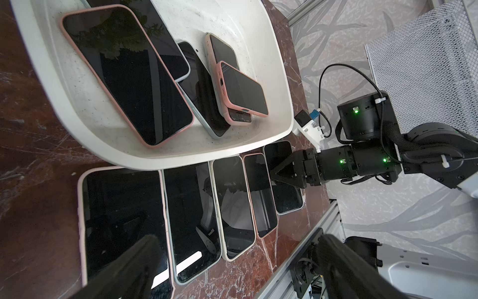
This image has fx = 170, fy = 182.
the pink-cased phone near (x=65, y=15) left/right of gripper - Left
the white storage box near (x=238, y=21) relative to gripper - 0 cm to the right, 16 cm up, 38 cm forward
the pink-cased phone near (x=65, y=15) distance along gripper axis - 14 cm
